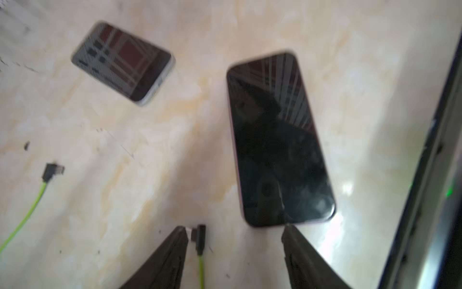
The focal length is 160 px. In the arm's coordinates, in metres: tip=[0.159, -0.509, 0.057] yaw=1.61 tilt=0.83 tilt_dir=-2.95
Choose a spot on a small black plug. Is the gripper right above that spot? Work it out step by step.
Small black plug: pixel (53, 169)
Where the gripper would land: (242, 226)
Gap right in the image ≈ -0.219 m
Gap up in the image ≈ 0.054 m
Image right, in the arm's axes = (cos(yaw), sin(yaw)) = (cos(1.61), sin(1.61)) = (-0.039, 0.999)
Image up, in the arm's axes = (-sin(yaw), cos(yaw)) = (-0.999, -0.039)
Move = gap right × image right + gap up × image up = -0.219 × (-0.039, 0.999) + 0.054 × (-0.999, -0.039) = (-0.045, -0.221) m
Target = tip + move = (0.159, -0.509) + (-0.045, -0.221) = (0.114, -0.730) m
Length of the move = √((-0.045)² + (-0.221)²) = 0.226 m
Lined up (within 0.02 m)? 0.226 ≥ 0.02, so no
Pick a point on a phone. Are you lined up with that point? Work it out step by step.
Phone: pixel (124, 61)
Where the gripper would land: (242, 226)
Gap right in the image ≈ -0.148 m
Gap up in the image ≈ 0.180 m
Image right, in the arm's axes = (cos(yaw), sin(yaw)) = (cos(1.61), sin(1.61)) = (-0.039, 0.999)
Image up, in the arm's axes = (-sin(yaw), cos(yaw)) = (-0.999, -0.039)
Move = gap right × image right + gap up × image up = -0.148 × (-0.039, 0.999) + 0.180 × (-0.999, -0.039) = (-0.174, -0.155) m
Target = tip + move = (0.159, -0.509) + (-0.174, -0.155) = (-0.015, -0.664) m
Length of the move = √((-0.174)² + (-0.155)²) = 0.233 m
Lined up (within 0.02 m)? 0.233 ≥ 0.02, so no
